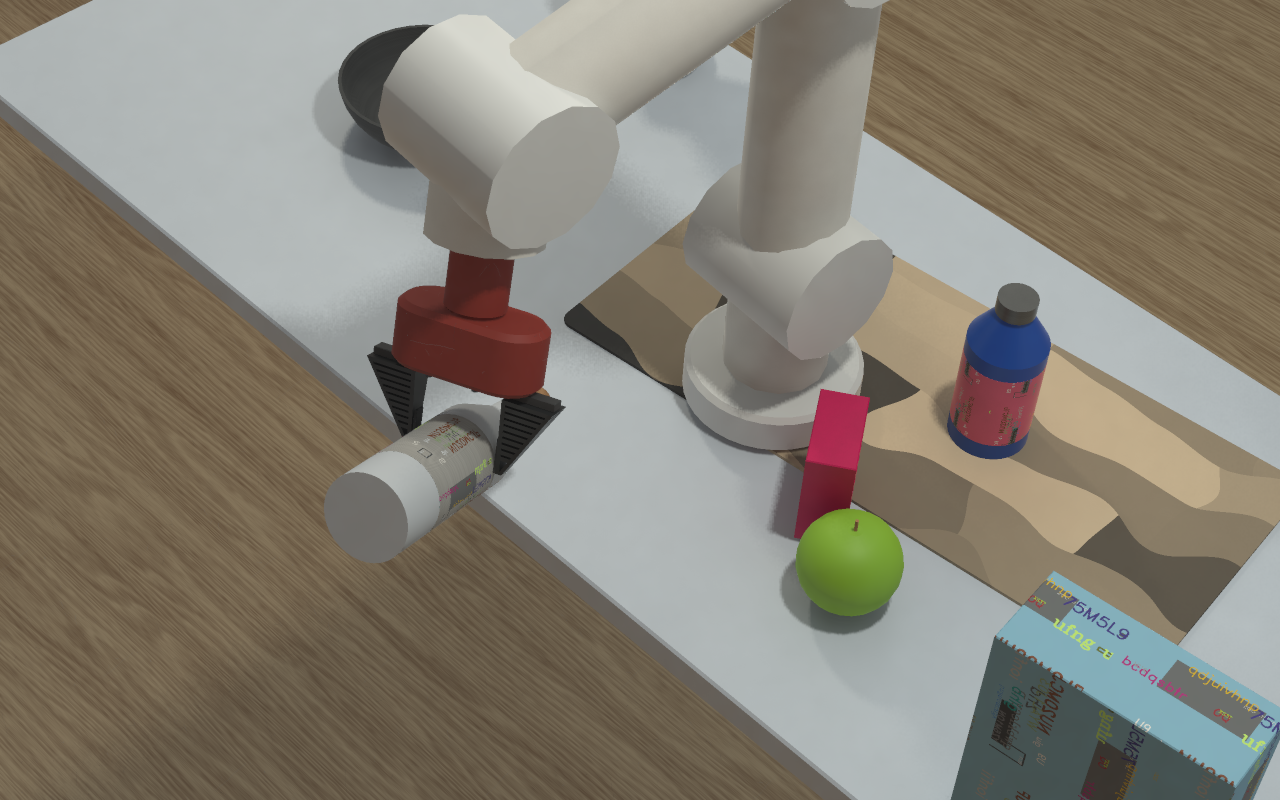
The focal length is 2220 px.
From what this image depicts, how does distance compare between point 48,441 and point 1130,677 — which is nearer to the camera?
point 1130,677

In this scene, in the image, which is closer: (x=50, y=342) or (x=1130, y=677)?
(x=1130, y=677)

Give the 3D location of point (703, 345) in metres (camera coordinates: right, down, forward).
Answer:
(0.048, -0.041, 1.674)

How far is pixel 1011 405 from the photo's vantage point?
1.61m

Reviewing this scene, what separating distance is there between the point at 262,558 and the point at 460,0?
33.39 inches

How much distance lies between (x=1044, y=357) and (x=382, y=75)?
64.6 cm

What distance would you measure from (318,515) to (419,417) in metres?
1.21

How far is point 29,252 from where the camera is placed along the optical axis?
2.94m

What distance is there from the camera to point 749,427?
5.359 ft

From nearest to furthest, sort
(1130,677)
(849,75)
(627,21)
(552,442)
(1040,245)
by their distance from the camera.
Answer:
(1130,677) → (627,21) → (849,75) → (552,442) → (1040,245)

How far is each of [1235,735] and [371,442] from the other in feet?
5.41

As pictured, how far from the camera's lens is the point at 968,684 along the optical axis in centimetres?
151.6

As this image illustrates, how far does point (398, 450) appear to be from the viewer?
1.40 m

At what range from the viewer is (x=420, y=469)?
1387 millimetres

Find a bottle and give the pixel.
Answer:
[415,483]

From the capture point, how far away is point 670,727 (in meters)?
2.46

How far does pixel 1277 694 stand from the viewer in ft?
5.00

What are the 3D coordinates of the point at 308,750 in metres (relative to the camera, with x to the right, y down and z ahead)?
(-0.361, 0.382, 2.421)
